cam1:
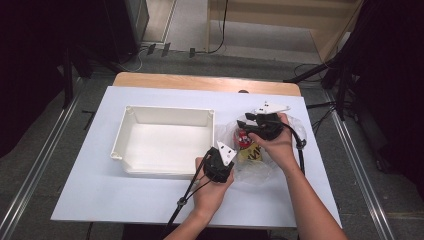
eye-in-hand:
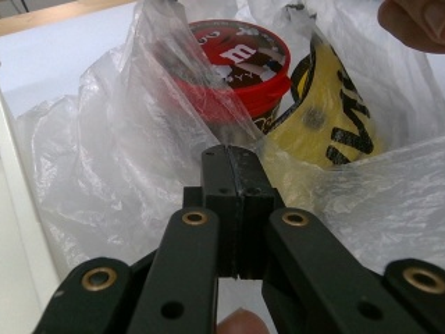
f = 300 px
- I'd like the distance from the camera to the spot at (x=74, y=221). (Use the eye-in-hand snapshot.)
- about 15.3 cm
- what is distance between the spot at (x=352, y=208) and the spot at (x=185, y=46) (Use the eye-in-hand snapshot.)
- about 10.1 cm
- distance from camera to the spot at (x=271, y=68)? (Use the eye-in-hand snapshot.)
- about 13.4 cm
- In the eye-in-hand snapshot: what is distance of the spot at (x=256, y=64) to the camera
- about 13.4 cm
